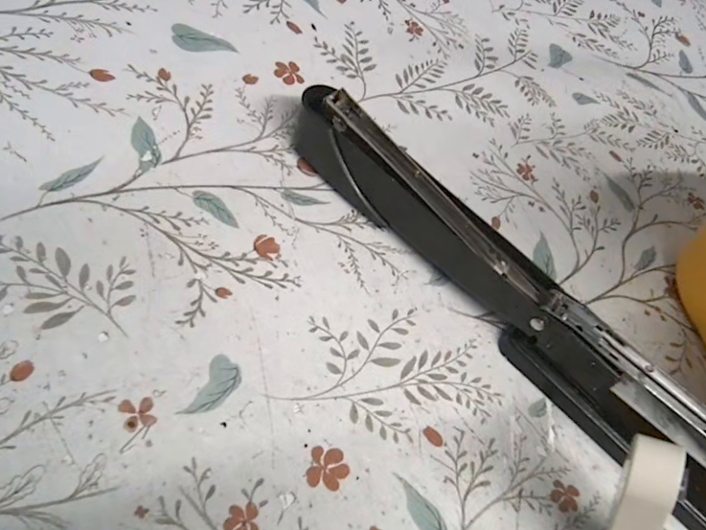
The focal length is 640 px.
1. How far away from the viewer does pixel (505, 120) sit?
approximately 15.6 inches
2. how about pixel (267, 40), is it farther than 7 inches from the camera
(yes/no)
yes
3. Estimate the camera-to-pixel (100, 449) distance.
approximately 8.2 inches
